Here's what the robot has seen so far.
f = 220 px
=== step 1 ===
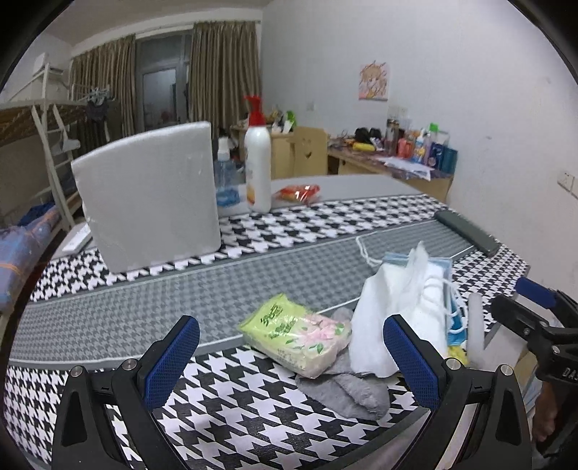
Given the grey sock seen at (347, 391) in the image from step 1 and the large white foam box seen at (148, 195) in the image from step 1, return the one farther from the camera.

large white foam box

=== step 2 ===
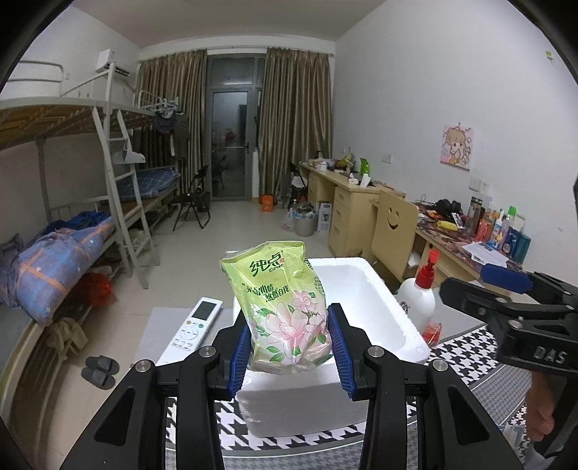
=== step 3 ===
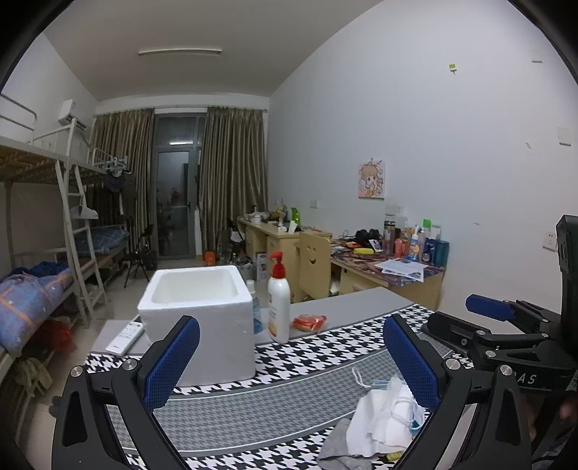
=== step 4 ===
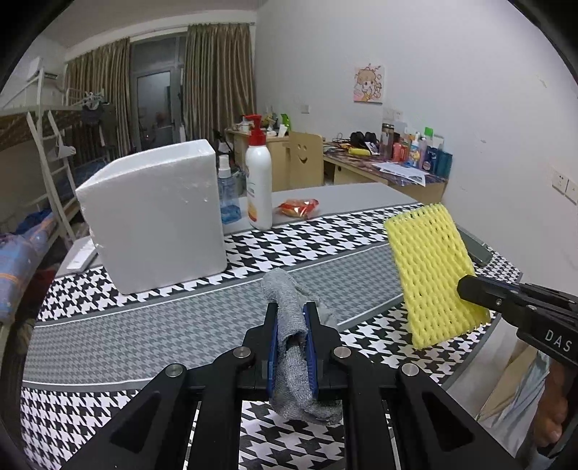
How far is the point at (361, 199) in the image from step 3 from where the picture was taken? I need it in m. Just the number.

1.780

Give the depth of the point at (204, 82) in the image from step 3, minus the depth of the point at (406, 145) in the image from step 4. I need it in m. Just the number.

1.654

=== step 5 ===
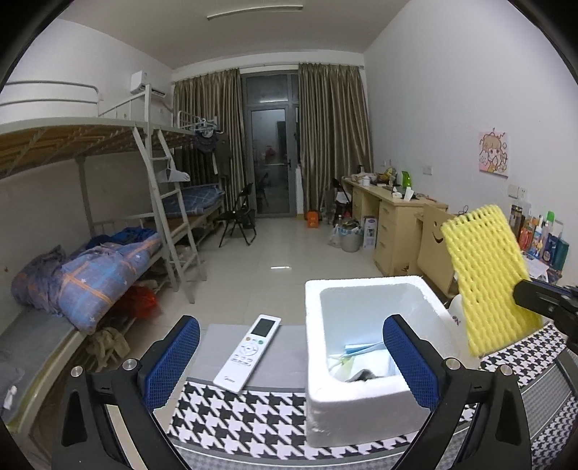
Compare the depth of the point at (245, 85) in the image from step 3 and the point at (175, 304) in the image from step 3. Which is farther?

point at (245, 85) in the image from step 3

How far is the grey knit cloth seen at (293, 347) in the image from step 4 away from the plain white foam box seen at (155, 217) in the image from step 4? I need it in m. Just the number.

0.208

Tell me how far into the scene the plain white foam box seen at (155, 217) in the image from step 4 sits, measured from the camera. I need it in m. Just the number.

0.214

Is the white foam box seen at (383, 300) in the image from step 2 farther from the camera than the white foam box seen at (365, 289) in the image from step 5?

No

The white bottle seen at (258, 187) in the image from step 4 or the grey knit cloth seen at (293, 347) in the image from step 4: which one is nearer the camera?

grey knit cloth

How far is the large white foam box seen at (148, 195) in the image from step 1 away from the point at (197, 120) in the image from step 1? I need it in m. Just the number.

3.631

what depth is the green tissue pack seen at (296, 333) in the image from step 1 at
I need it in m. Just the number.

0.157

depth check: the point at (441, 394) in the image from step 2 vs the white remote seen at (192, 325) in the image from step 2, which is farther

white remote seen at (192, 325) in the image from step 2

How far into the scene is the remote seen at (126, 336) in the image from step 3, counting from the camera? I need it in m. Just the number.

0.377

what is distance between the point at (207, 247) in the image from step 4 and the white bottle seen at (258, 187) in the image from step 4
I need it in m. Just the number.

0.140

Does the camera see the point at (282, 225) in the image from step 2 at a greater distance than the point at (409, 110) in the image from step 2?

Yes

